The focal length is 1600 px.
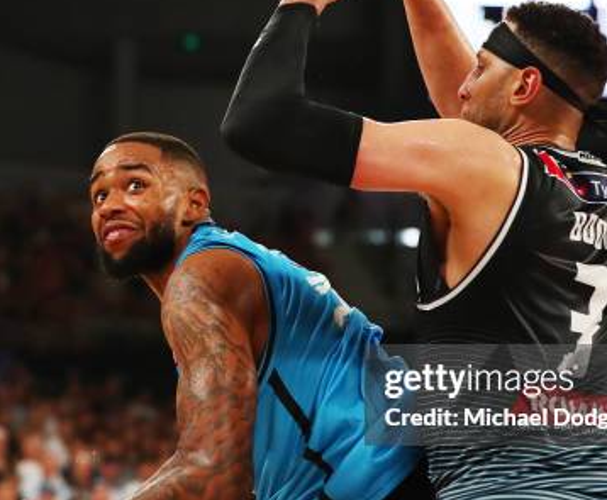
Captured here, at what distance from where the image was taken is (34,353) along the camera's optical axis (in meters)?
16.8

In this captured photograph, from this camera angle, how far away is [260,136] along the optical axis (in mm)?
2759

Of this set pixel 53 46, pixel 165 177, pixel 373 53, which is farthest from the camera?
pixel 53 46

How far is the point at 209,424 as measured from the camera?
9.98 ft

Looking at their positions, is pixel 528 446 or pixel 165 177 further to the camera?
pixel 165 177

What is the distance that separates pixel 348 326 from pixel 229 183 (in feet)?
45.9

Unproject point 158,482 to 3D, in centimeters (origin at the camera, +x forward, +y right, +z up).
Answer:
(302, -27, -44)

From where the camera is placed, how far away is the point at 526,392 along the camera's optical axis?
9.58 feet

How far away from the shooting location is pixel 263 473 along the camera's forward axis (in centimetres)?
325

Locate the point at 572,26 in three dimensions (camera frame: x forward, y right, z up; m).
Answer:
(3.08, 0.52, 0.43)

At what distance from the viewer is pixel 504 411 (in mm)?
2955

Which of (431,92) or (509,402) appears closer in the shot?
(509,402)

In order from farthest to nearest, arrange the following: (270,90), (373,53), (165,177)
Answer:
(373,53), (165,177), (270,90)

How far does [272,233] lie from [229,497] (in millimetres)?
15461

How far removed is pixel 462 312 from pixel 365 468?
48cm

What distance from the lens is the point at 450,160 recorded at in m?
2.78

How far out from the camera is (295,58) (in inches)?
113

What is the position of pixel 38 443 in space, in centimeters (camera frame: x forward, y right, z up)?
(1268, -211, -153)

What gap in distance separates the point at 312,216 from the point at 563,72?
15936 millimetres

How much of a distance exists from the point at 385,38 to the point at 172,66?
380 centimetres

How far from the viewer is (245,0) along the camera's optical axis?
17.9 metres

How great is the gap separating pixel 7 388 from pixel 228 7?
535cm

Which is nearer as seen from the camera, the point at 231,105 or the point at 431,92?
the point at 231,105
